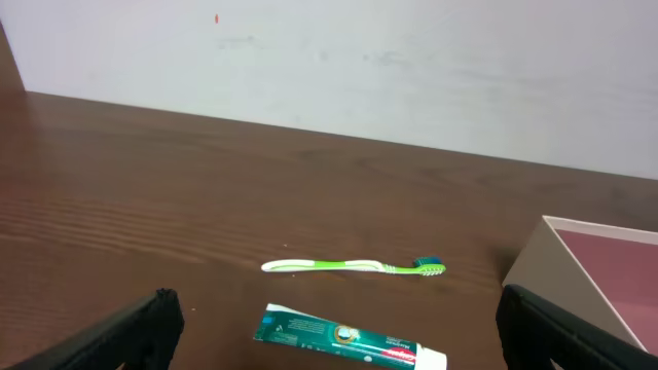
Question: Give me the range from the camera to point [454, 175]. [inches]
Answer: Roughly 21.4 inches

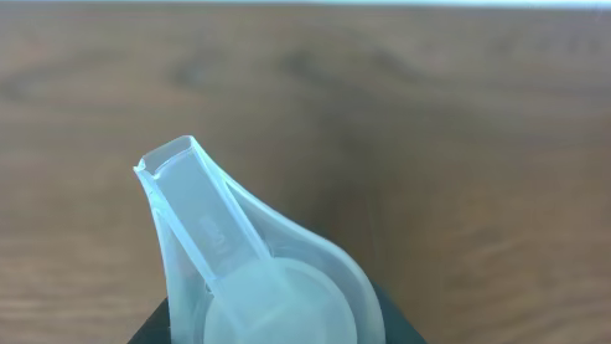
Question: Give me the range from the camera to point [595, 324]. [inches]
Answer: Roughly 10.5 inches

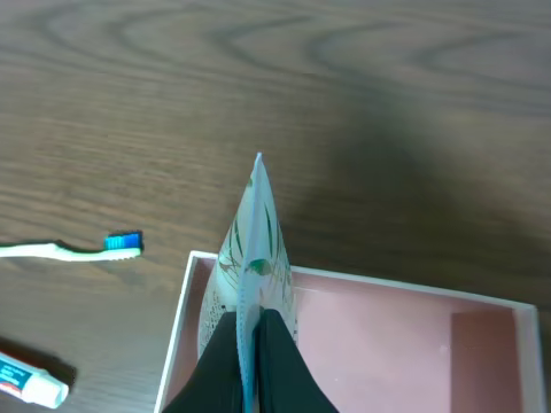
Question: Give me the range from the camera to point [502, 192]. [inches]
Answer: Roughly 12.8 inches

